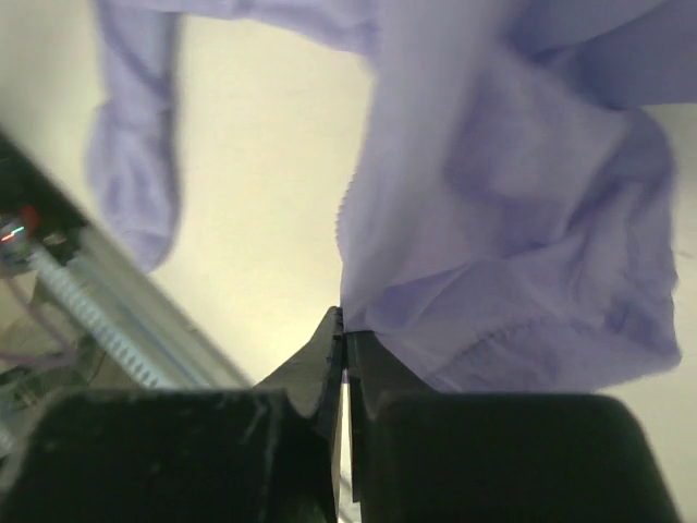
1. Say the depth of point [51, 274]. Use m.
Somewhere near 0.448 m.
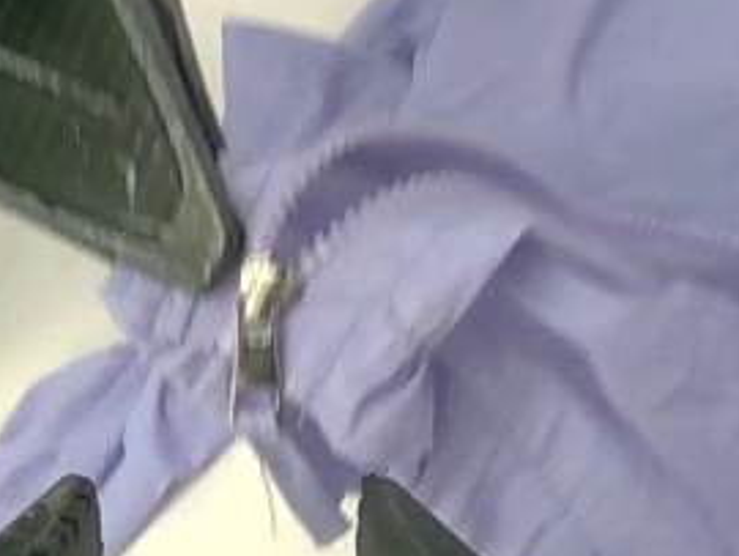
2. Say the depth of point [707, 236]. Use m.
Somewhere near 0.343 m.
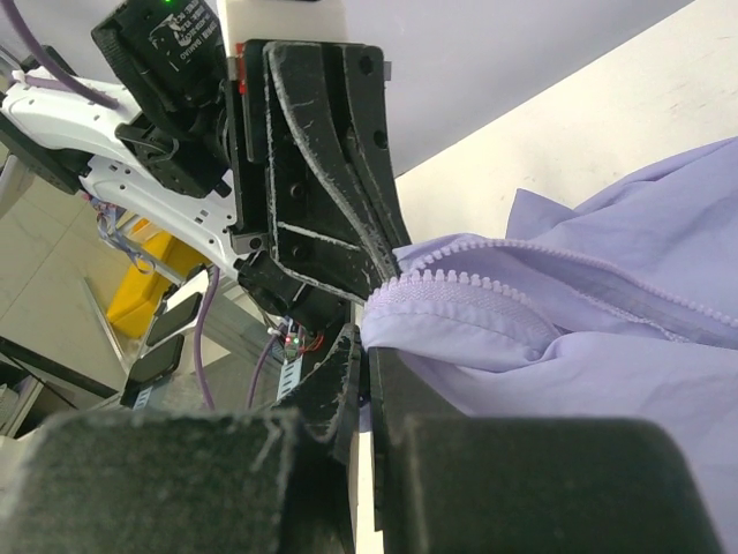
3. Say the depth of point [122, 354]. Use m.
Somewhere near 2.618 m.
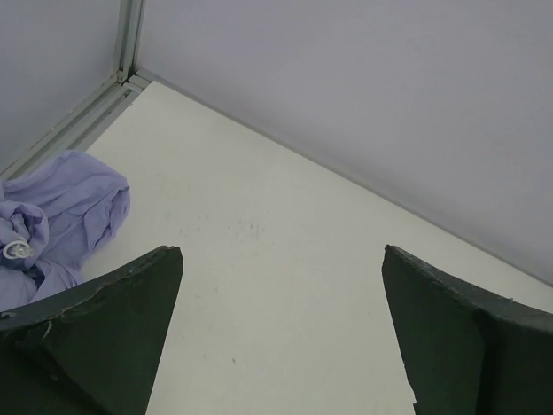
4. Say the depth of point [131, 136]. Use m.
Somewhere near 0.550 m.
